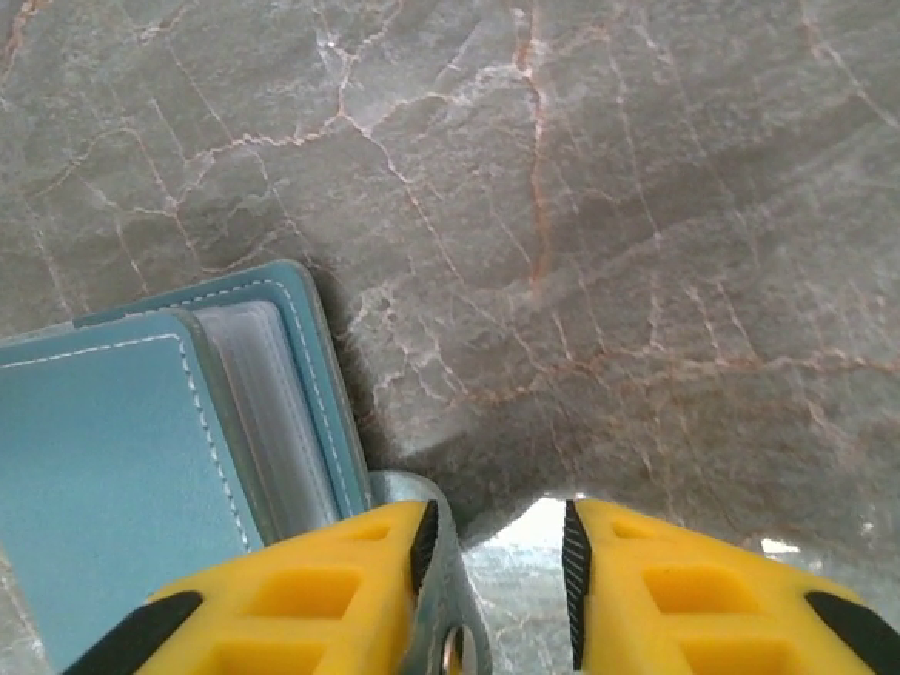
[request] Alignment to the card holder seen at (139,460), two components please: lateral and vertical. Reply in plain English.
[reply] To point right at the card holder seen at (139,460), I need to shift 5.7cm to the left and 0.8cm up.
[request] What's the remaining forward stroke to the card holder seen at (139,460)? Reply in plain English.
[reply] In the gripper's forward direction, the gap from the tips to the card holder seen at (139,460) measures 0.6cm.
